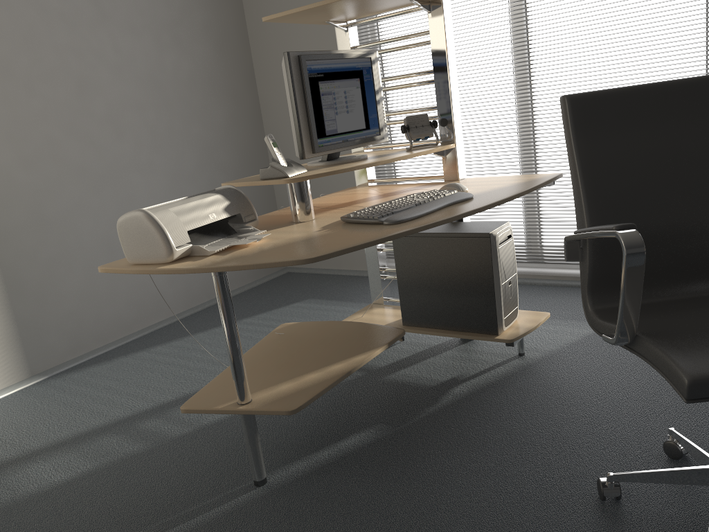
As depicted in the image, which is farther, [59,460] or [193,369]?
[193,369]

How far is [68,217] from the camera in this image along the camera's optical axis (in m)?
3.17

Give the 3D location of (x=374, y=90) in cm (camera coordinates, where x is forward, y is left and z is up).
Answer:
(249, -8, 71)

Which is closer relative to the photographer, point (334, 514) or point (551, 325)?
point (334, 514)

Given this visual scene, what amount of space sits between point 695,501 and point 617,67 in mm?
2152

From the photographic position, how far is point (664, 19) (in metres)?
2.92

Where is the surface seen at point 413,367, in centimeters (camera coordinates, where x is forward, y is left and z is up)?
(260, -25, -43)

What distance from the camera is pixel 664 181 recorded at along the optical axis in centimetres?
153

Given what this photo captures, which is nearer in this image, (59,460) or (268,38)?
(59,460)

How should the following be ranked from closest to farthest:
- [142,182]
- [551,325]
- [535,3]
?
[551,325] < [535,3] < [142,182]

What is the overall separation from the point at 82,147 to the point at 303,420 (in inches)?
76.8

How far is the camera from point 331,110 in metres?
2.31

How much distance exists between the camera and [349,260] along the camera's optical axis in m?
4.19

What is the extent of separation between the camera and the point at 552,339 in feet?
8.81

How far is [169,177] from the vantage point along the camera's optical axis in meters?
3.66

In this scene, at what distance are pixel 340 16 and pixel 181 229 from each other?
4.16 ft

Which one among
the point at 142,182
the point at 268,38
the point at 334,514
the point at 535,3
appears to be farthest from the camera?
the point at 268,38

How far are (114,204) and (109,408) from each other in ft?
4.08

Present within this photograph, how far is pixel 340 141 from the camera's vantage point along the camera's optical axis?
7.74 ft

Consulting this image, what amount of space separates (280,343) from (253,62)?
2559 millimetres

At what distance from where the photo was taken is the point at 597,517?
1569 mm

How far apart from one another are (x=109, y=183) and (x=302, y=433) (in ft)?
6.36

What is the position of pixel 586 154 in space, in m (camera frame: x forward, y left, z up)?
(1.56, -0.59, 0.28)
